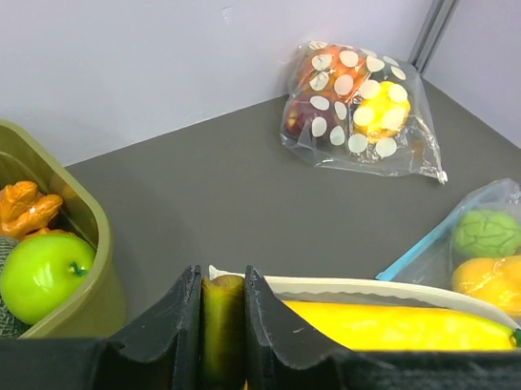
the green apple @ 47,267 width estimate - 7.5 centimetres
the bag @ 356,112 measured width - 21.8 centimetres
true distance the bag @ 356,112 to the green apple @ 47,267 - 49.3 centimetres
